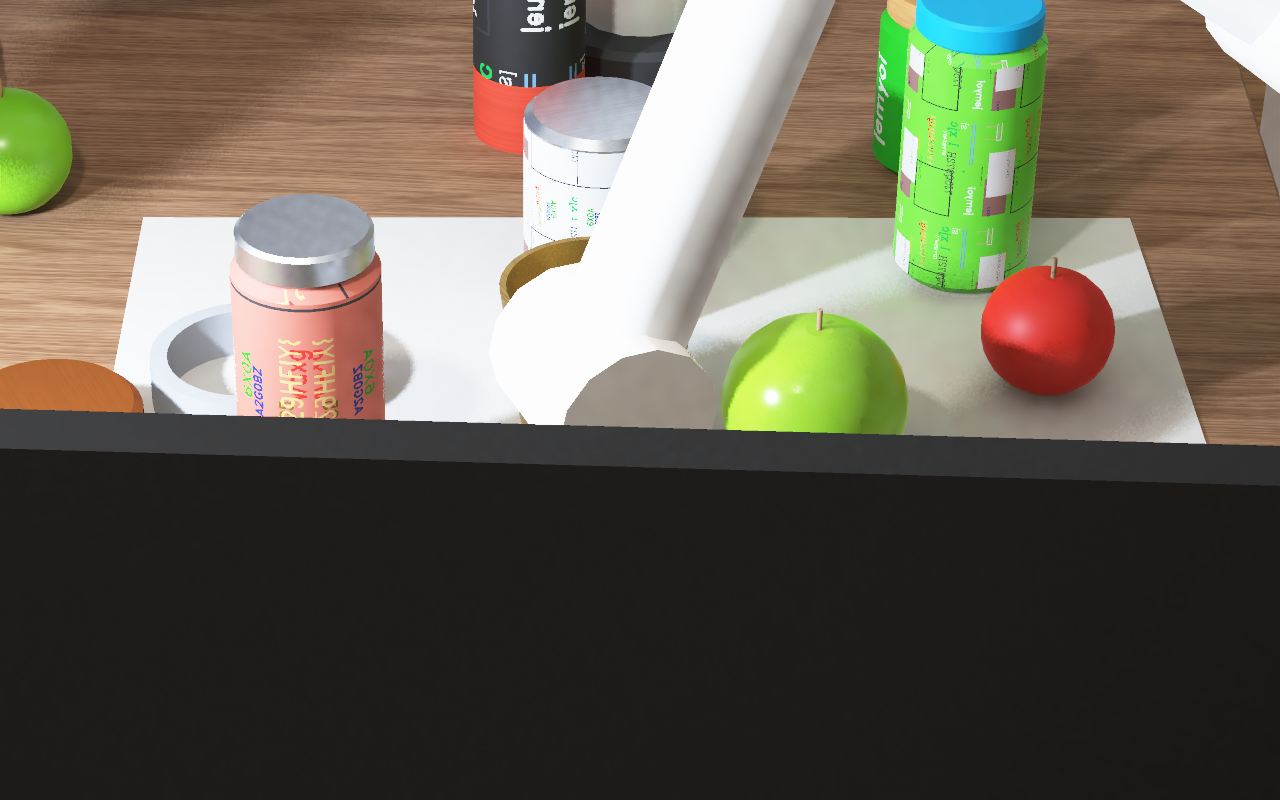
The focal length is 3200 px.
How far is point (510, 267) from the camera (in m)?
1.42
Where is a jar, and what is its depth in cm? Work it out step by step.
Pixel: (969, 141)
Endpoints: (901, 139), (1037, 149)
Size in the image = sqrt((1037 - 901)**2 + (149 - 139)**2) = 136 px
True size ~ 6.6 cm
Distance = focal length * true size / size in the image = 3200 * 6.6 / 136 = 155.3 cm
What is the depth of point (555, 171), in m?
1.50
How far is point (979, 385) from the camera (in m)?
1.52
